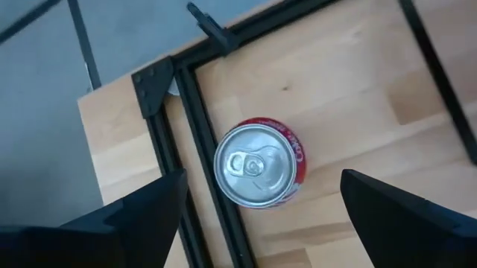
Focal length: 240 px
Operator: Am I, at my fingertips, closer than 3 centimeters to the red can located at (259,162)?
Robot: no
